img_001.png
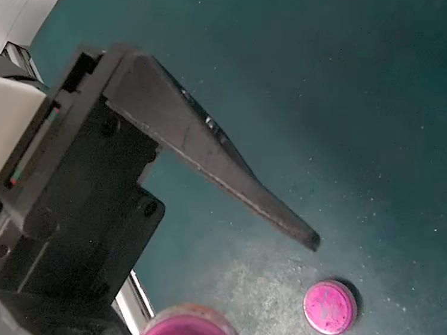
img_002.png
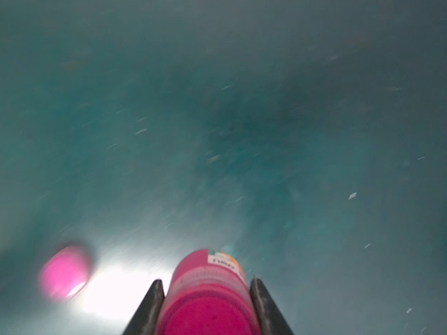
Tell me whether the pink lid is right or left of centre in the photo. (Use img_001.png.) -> right
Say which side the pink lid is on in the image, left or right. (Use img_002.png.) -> left
